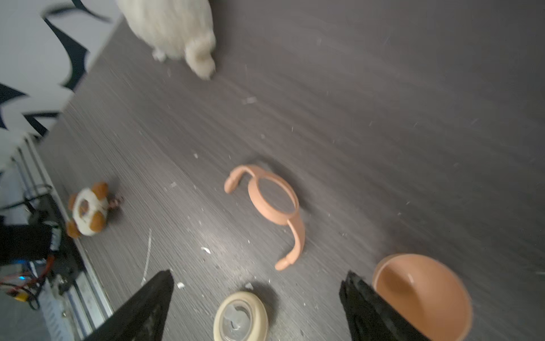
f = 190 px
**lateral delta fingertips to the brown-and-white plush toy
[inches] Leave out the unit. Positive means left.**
11.7

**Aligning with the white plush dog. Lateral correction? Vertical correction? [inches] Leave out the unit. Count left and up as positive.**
(5.2, 5.6)

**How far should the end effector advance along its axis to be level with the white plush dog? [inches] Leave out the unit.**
10.6

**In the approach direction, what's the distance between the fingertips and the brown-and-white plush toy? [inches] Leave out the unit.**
8.0

